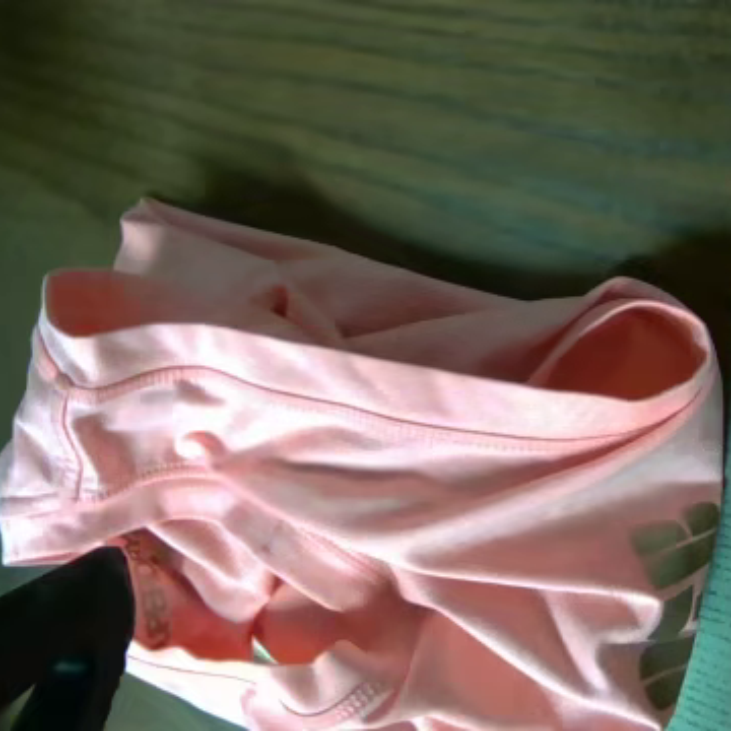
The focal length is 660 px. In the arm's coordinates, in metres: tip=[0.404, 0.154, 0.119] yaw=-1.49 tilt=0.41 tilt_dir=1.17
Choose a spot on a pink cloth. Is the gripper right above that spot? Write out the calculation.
Pink cloth: pixel (390, 459)
Going straight down, the gripper lands at: (575, 428)
Gap right in the image ~ -0.054 m
Gap up in the image ~ -0.017 m
Image right, in the arm's axes = (cos(yaw), sin(yaw)) = (cos(-1.49), sin(-1.49)) = (0.081, -0.997)
Image up, in the arm's axes = (-sin(yaw), cos(yaw)) = (0.997, 0.081)
Move = gap right * image right + gap up * image up = -0.054 * (0.081, -0.997) + (-0.017) * (0.997, 0.081) = (-0.021, 0.052) m
Goal = tip + move = (0.404, 0.154) + (-0.021, 0.052) = (0.383, 0.206) m
Distance to move = sqrt((-0.021)**2 + 0.052**2) = 0.056 m
Lined up (within 0.02 m)? 0.056 >= 0.02, so no
